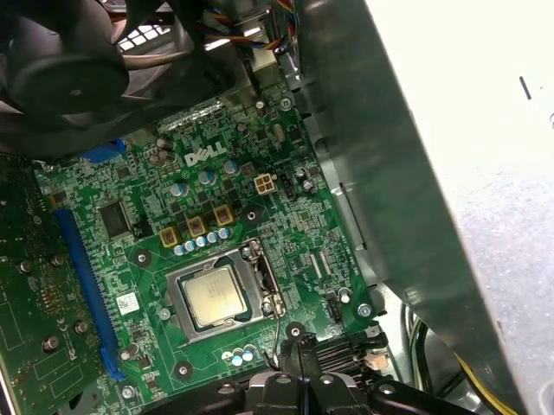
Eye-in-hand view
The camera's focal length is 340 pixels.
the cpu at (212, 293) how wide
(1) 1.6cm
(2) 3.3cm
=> (2)
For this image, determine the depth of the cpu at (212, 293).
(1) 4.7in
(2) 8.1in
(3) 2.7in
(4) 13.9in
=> (2)
